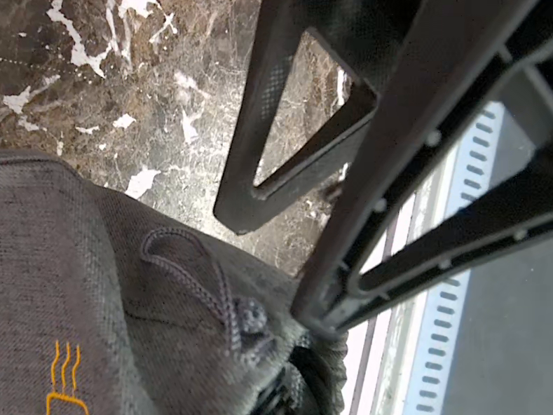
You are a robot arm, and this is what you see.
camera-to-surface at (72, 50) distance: 27.8 centimeters
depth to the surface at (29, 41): 26.5 centimeters
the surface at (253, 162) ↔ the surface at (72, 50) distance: 18.7 centimeters
